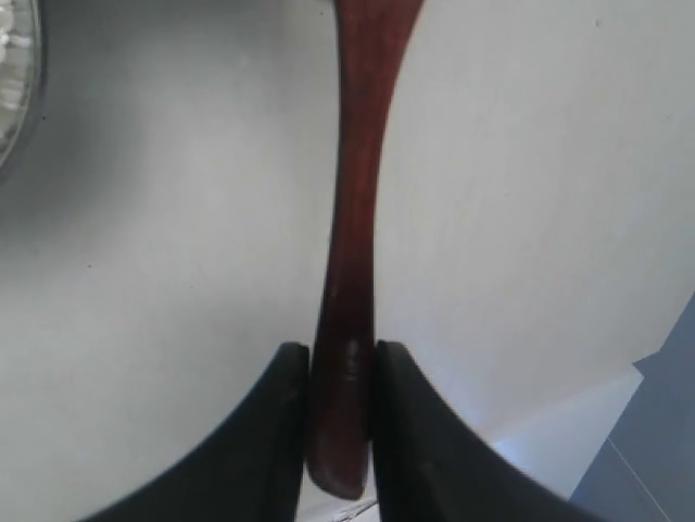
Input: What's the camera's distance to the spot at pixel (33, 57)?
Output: about 0.117 m
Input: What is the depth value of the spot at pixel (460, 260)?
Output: about 0.344 m
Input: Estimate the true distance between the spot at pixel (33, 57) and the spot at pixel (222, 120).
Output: about 0.102 m
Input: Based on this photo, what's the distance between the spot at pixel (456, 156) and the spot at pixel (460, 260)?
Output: about 0.087 m
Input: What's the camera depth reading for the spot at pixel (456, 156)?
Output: about 0.281 m
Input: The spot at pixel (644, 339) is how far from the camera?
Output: about 0.557 m
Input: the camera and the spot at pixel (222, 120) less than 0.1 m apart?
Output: no
